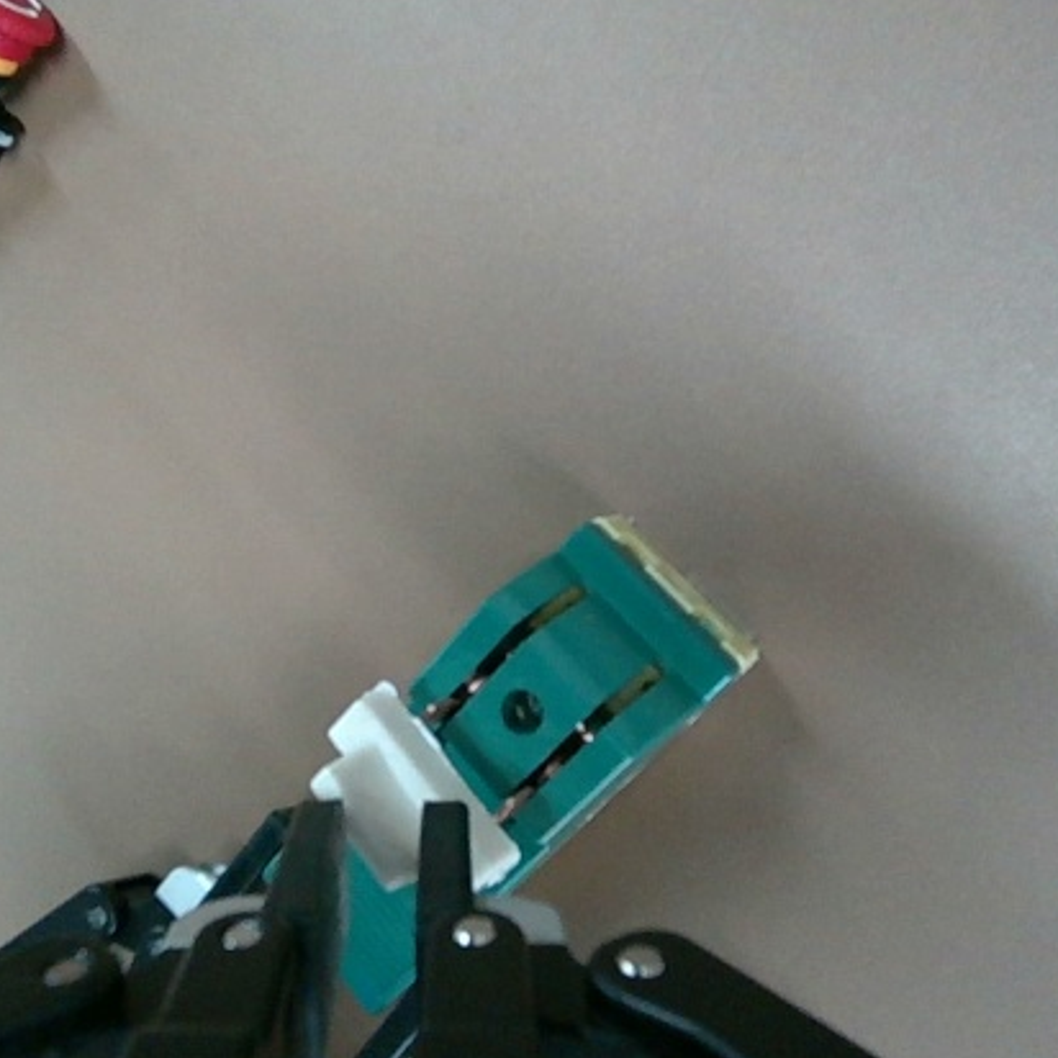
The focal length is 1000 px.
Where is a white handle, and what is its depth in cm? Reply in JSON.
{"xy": [404, 784], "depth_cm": 16.3}
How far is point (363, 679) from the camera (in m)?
0.26
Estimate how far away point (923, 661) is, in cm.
20.1
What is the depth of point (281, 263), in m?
0.27
